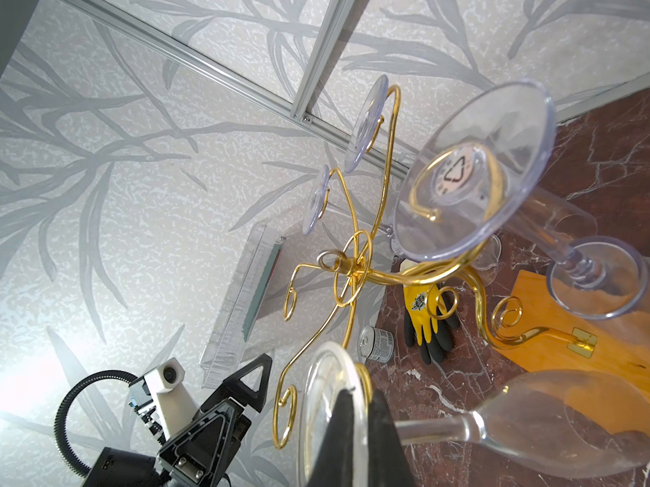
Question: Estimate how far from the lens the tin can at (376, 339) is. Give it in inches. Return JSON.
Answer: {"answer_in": 25.9}

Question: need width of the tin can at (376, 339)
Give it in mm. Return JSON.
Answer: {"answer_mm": 90}

